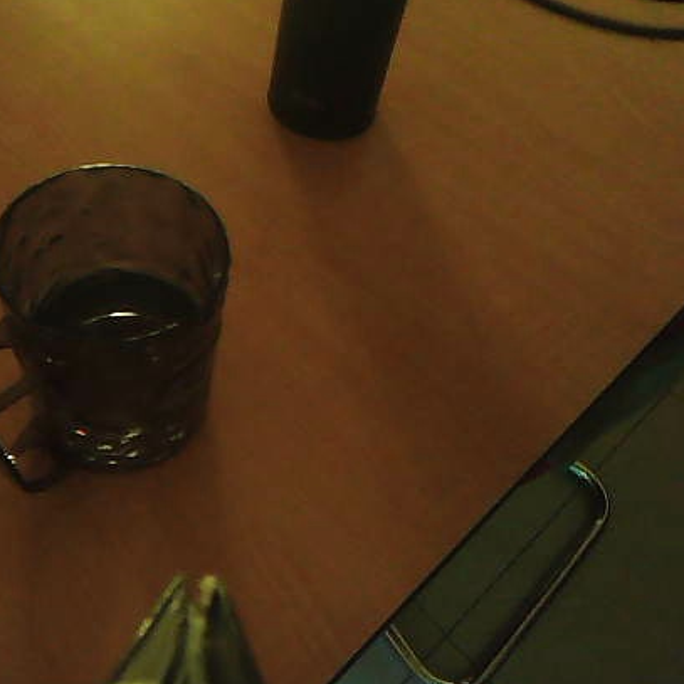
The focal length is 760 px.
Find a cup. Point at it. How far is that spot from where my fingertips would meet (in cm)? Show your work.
Where the fingertips would meet: at (193, 606), depth ≈ 9.5 cm
Cup: at (110, 257), depth ≈ 30.5 cm
Ahead = object depth - fingertip depth = 30.5 - 9.5 = 21.0 cm
Right of the fingertips ≈ -5.4 cm
Down from the fingertips ≈ -5.5 cm
Distance = √(ahead² + right² + down²) = √(21.0² + (-5.4)² + (-5.5)²) = 22.4 cm
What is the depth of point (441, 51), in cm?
49.9
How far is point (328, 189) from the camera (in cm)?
41.4
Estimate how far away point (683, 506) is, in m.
1.179
